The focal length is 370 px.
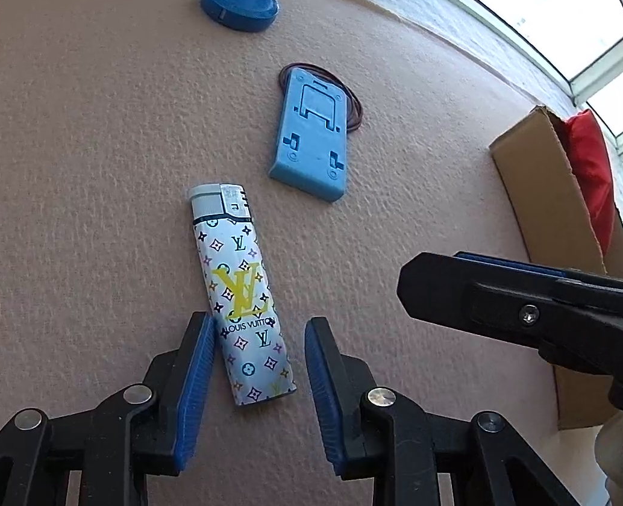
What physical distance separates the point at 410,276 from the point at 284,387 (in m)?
0.058

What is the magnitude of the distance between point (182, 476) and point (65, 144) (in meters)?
0.129

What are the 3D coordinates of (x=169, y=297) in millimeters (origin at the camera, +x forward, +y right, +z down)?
(121, -48, 16)

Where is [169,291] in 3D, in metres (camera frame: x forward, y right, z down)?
(0.121, -0.048, 0.014)

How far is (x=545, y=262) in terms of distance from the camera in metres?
0.247

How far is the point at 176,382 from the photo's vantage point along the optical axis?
0.266 ft

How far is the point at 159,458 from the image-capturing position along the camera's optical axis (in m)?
0.062

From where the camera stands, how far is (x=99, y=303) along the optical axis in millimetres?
107

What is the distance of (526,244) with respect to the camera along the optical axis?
26.3 centimetres

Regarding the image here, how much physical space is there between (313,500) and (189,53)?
210 mm

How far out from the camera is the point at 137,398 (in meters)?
0.073

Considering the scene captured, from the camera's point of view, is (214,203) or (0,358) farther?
(214,203)

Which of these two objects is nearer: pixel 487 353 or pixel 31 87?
pixel 31 87

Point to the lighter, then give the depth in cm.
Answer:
(241, 291), 12.4 cm

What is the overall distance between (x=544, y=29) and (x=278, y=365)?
893mm

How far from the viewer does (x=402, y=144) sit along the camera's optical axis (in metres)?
0.220

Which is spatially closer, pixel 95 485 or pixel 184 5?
pixel 95 485

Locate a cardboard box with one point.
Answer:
(553, 202)

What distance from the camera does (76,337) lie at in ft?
0.327
